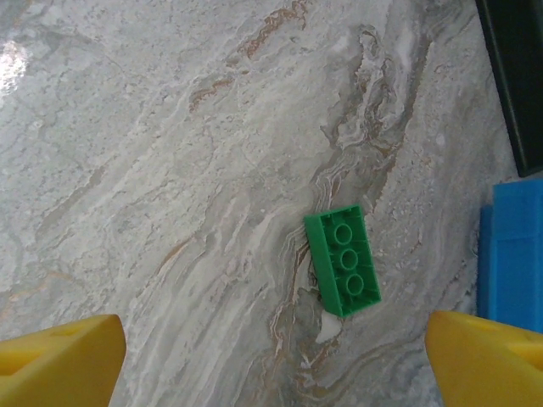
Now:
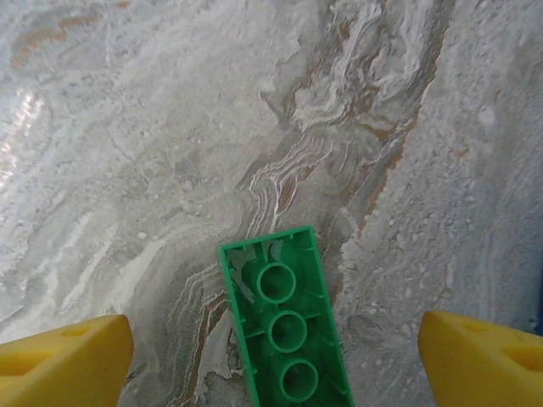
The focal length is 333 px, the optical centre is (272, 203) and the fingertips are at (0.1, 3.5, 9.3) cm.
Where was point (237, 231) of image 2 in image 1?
[311, 208]
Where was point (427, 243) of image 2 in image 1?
[408, 216]
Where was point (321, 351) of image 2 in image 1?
[363, 271]
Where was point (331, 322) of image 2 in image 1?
[369, 254]
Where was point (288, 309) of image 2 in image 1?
[349, 248]
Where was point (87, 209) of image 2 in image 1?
[234, 195]
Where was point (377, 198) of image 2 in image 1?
[382, 189]
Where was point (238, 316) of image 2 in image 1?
[326, 250]
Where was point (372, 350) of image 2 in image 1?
[381, 276]
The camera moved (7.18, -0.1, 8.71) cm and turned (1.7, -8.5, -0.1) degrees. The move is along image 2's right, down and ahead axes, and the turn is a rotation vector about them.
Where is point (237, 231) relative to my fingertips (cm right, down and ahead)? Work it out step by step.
In image 1: (311, 208)
Lens distortion: small
Without the rotation = (311, 208) rotated by (-1.7, 8.5, 0.1) degrees = (362, 218)
Parallax in x = 362 - 237 = 125 px
Pixels from centre = 362 - 272 = 90 px
Depth = (focal length * move right - pixels from centre * move ahead) / parallax = (333 * 7.18 - 90 * 8.71) / 125 = (2390.94 - 783.9) / 125 = 1607.04 / 125 = 12.9 cm
Right of the camera = (x - centre x) * depth / focal length = (237 - 272) * 12.9 / 333 = -1.4 cm
Down from the camera = (y - centre y) * depth / focal length = (231 - 203) * 12.9 / 333 = 1.1 cm
Offset = (right, down, depth) - fingertips = (-1.4, 1.1, 12.9) - (0.1, 3.5, 9.3) = (-1.5, -2.4, 3.6) cm
Between the fingers? no
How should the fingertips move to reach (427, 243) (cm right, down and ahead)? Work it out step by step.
In image 1: (408, 216)
Lens distortion: small
Without the rotation = (408, 216) rotated by (-1.7, 8.5, 0.1) degrees = (470, 228)
Parallax in x = 470 - 427 = 43 px
Pixels from centre = 470 - 272 = 198 px
Depth = (focal length * move right - pixels from centre * move ahead) / parallax = (333 * 7.18 - 198 * 8.71) / 43 = (2390.94 - 1724.58) / 43 = 666.36 / 43 = 15.5 cm
Right of the camera = (x - centre x) * depth / focal length = (427 - 272) * 15.5 / 333 = 7.2 cm
Down from the camera = (y - centre y) * depth / focal length = (243 - 203) * 15.5 / 333 = 1.9 cm
Offset = (right, down, depth) - fingertips = (7.2, 1.9, 15.5) - (0.1, 3.5, 9.3) = (7.1, -1.6, 6.2) cm
Between the fingers? no
